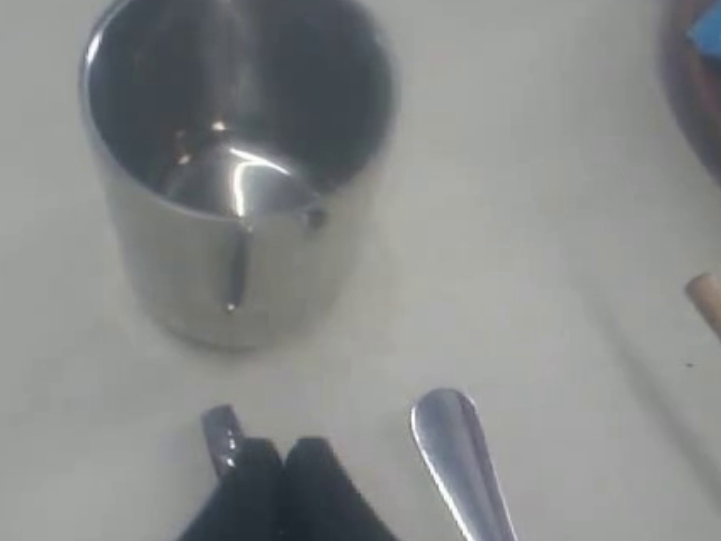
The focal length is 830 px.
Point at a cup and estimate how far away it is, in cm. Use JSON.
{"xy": [237, 79], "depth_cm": 21.0}
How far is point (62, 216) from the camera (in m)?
0.248
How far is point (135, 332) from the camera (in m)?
0.233
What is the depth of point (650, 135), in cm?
27.5
